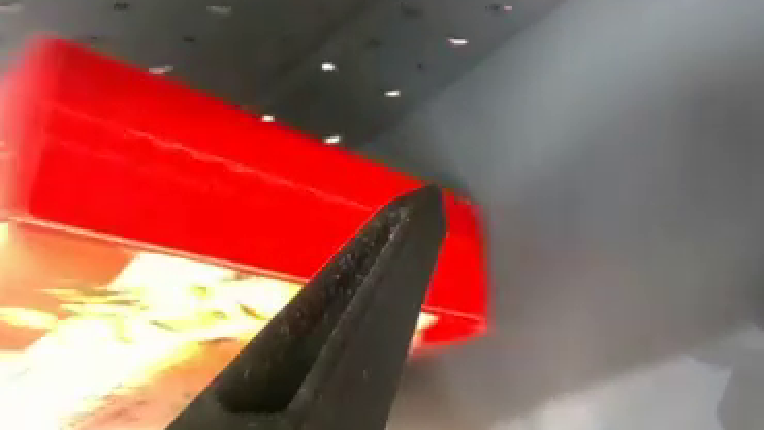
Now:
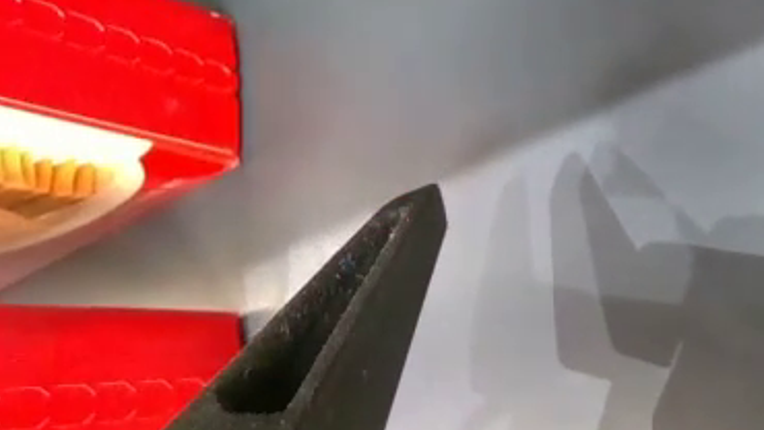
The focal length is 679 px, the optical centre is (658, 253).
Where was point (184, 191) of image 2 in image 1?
[438, 355]
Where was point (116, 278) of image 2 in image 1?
out of view
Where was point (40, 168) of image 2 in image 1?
hidden
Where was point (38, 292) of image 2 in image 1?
out of view
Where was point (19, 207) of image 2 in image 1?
hidden
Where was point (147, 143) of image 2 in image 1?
[430, 318]
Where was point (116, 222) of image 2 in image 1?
hidden
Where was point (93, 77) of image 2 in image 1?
hidden
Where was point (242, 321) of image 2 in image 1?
out of view
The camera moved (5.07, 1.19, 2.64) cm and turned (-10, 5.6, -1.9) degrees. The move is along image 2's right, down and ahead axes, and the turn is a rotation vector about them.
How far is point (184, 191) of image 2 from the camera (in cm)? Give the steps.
Match in image 1: (438, 355)
Lens distortion: too large to triangulate
Depth by eye ≈ 23.4 cm
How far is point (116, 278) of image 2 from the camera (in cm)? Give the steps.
Match in image 1: out of view, so can't triangulate
Depth by eye ≈ 25.1 cm
